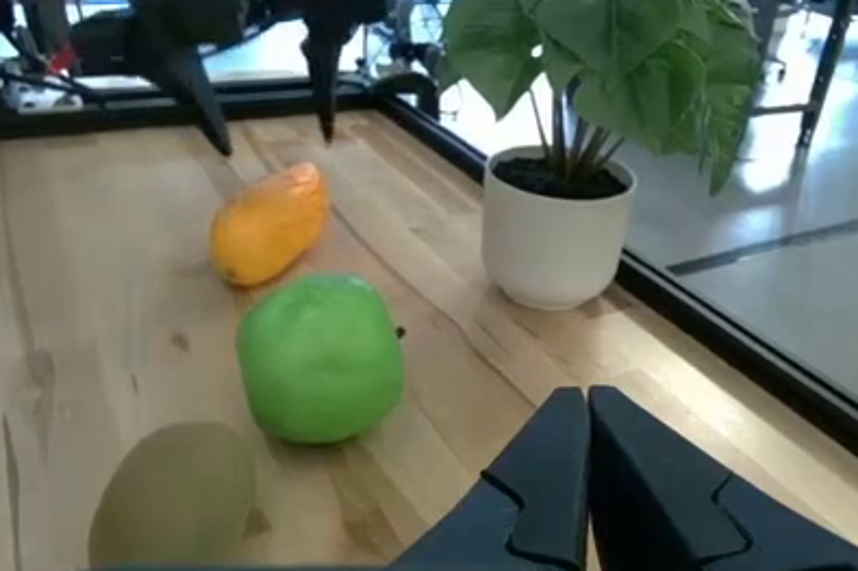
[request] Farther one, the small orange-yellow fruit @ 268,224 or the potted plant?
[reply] The small orange-yellow fruit
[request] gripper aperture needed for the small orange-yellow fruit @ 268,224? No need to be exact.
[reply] Approx. 5 cm
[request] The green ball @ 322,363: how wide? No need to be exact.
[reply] Approx. 7 cm
